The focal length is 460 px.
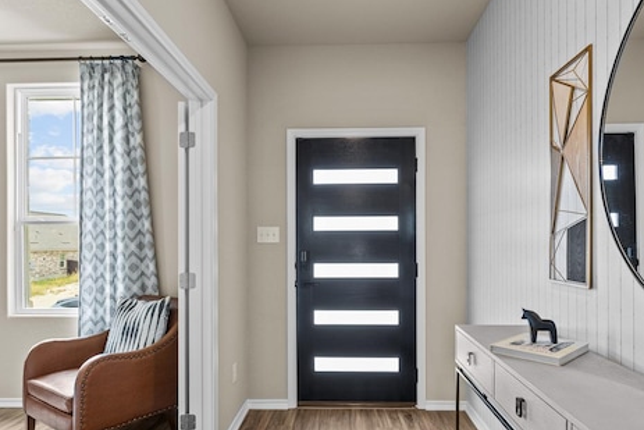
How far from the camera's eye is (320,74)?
361 cm

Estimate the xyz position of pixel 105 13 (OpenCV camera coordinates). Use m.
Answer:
(-0.76, -0.70, 1.68)

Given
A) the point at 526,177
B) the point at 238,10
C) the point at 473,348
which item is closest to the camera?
the point at 473,348

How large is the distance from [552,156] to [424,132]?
1510 mm

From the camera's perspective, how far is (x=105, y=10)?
1650 millimetres

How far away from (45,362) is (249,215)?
64.0 inches

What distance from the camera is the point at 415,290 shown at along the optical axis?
3.47 m

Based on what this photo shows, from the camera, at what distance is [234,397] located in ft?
10.1

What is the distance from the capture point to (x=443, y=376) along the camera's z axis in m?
3.41

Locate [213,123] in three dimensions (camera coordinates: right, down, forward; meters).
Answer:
(-0.61, -0.52, 2.67)

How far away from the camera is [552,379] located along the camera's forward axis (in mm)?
1356

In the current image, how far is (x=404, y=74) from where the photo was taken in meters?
3.57

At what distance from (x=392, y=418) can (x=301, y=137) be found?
85.6 inches

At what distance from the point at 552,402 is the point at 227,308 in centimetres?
214

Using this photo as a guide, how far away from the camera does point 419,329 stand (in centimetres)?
343

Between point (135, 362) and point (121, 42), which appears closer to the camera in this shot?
point (135, 362)

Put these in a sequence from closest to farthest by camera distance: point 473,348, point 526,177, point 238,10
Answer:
point 473,348 < point 526,177 < point 238,10

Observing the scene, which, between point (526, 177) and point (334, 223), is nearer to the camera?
point (526, 177)

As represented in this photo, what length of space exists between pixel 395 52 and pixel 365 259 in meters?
1.59

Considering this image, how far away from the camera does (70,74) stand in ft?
11.8

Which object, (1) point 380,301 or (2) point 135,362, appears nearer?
(2) point 135,362

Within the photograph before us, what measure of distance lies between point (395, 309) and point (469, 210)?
919 millimetres

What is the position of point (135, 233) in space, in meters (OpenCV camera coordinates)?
(-1.32, 0.13, 3.32)
